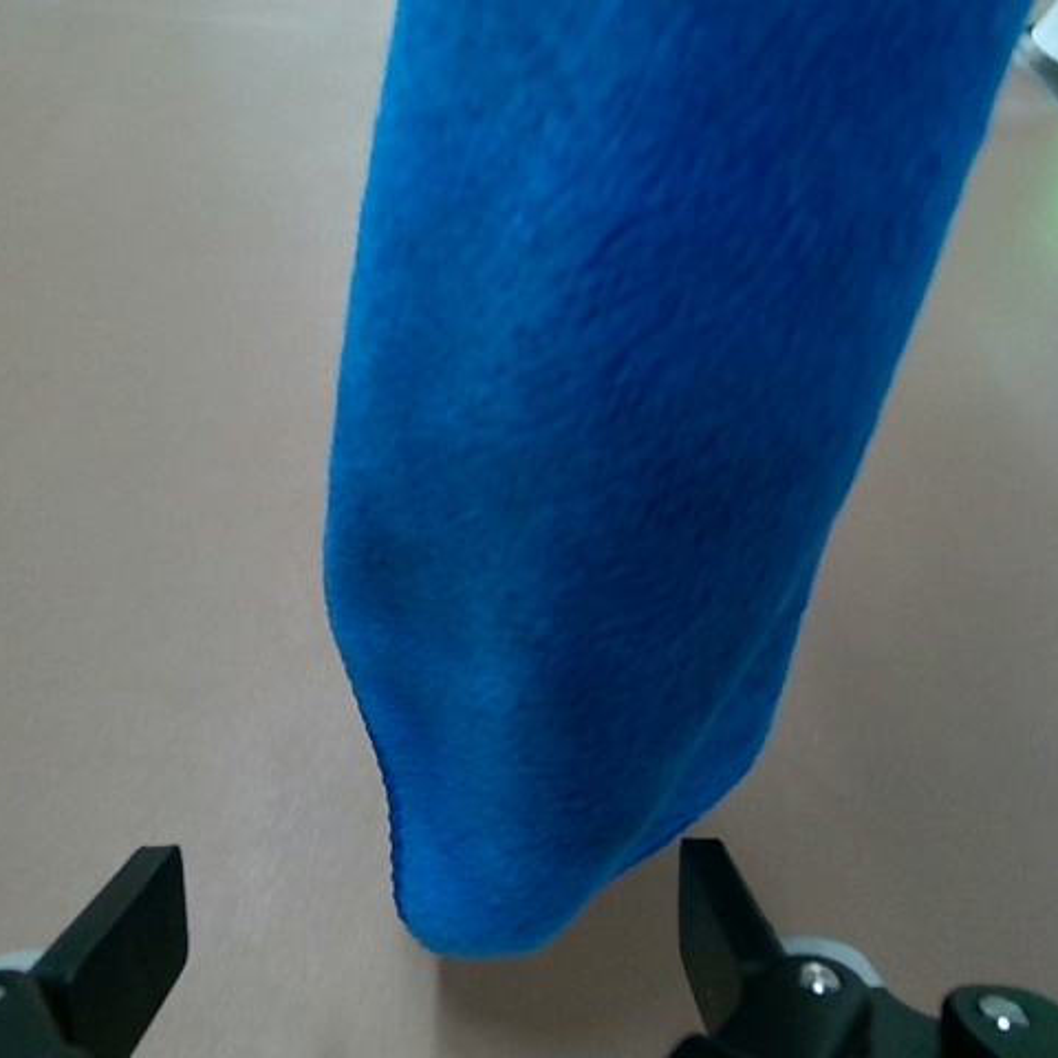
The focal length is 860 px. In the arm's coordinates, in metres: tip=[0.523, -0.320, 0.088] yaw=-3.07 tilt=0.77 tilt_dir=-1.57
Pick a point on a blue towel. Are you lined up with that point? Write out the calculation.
Blue towel: pixel (655, 219)
Spot straight below the gripper: (435, 861)
Gap right in the picture ~ 0.021 m
Gap up in the picture ~ 0.025 m
Picture right, in the arm's axes = (cos(yaw), sin(yaw)) = (cos(-3.07), sin(-3.07)) = (-0.997, -0.072)
Picture up, in the arm's axes = (-sin(yaw), cos(yaw)) = (0.072, -0.997)
Move = gap right * picture right + gap up * picture up = 0.021 * (-0.997, -0.072) + 0.025 * (0.072, -0.997) = (-0.019, -0.026) m
Target = tip + move = (0.523, -0.320) + (-0.019, -0.026) = (0.504, -0.346) m
Length of the move = sqrt((-0.019)**2 + (-0.026)**2) = 0.032 m
Lined up (within 0.02 m)? 0.032 >= 0.02, so no
